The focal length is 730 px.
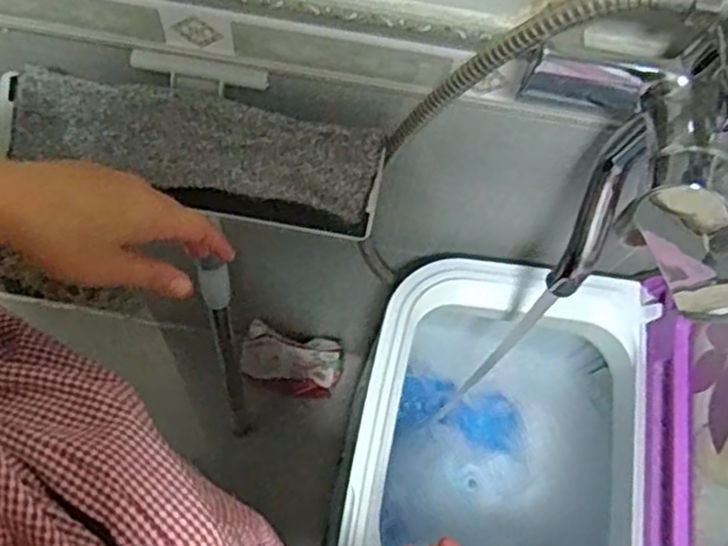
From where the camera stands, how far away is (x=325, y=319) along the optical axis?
1175 mm

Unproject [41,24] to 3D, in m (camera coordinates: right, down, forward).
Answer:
(-0.235, -0.181, 0.523)

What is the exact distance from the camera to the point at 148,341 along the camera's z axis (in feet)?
4.480

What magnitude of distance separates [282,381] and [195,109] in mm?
881

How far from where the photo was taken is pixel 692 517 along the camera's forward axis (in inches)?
24.36

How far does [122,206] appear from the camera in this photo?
400mm

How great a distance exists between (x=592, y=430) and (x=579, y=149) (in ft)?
1.806

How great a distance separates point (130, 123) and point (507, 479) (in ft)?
2.499

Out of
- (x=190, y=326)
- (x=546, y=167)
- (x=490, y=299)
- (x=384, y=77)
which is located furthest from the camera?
(x=190, y=326)

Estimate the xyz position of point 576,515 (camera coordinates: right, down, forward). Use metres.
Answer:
(0.283, 0.324, 0.991)

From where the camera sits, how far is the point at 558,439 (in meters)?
1.032

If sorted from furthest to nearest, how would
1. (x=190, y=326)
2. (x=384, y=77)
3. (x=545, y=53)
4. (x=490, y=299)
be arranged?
(x=190, y=326) > (x=490, y=299) > (x=384, y=77) > (x=545, y=53)

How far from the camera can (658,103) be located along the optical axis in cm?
40.5

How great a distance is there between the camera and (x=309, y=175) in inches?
21.09

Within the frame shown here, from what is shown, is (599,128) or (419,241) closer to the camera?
(599,128)

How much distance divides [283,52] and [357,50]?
53mm

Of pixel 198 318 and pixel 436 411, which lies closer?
pixel 436 411

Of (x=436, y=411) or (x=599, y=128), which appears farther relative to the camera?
(x=436, y=411)

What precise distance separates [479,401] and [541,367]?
0.103 m

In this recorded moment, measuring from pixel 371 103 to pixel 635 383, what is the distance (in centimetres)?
37.8

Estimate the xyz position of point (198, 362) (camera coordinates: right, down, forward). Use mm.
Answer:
(-310, 168, 1356)

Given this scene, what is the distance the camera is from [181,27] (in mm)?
503

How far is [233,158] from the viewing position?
0.534 metres
